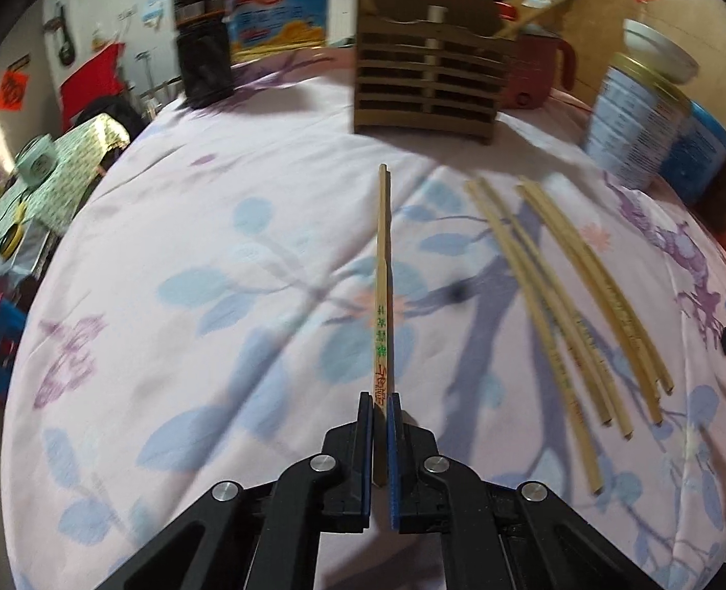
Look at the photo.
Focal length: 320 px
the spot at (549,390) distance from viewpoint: 13.1 centimeters.
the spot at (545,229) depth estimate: 20.5 centimeters.
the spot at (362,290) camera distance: 16.2 centimeters.
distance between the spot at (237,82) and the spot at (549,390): 54.2 centimeters.
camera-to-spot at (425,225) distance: 19.5 centimeters.
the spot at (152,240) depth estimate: 18.0 centimeters.
